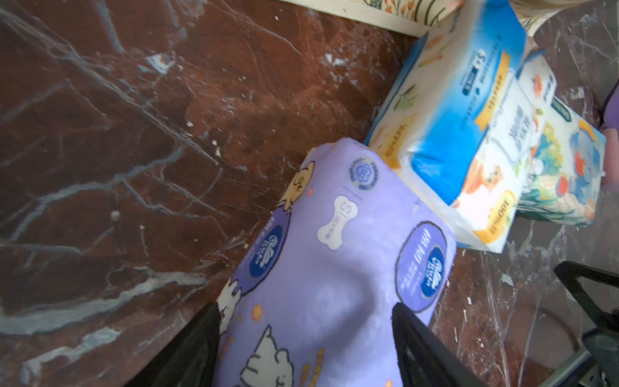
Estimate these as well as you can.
Say the depth of the purple pack at pixel (x=334, y=261).
A. 9.3 centimetres B. 14.8 centimetres
A
How far away from the viewer does the spot at (x=476, y=339) sit?
A. 23.4 centimetres B. 12.5 centimetres
A
Could you work out the distance between the spot at (x=476, y=339) and the purple pack at pixel (x=334, y=261)?
A. 54.6 centimetres B. 37.2 centimetres C. 25.3 centimetres D. 17.2 centimetres
C
distance camera the spot at (x=260, y=198)
A. 7.2 centimetres B. 14.0 centimetres
B
Distance from the spot at (x=111, y=25) to the spot at (x=260, y=198)?
A. 11.2 centimetres B. 2.9 centimetres C. 5.7 centimetres D. 22.2 centimetres
A
Tell me how far into the scene the spot at (x=185, y=368) sits, measured from the camera.
A. 11.9 centimetres B. 7.0 centimetres
B
How much more depth does the spot at (x=548, y=214) have than the spot at (x=111, y=25)?
A. 19.9 centimetres B. 10.6 centimetres
B
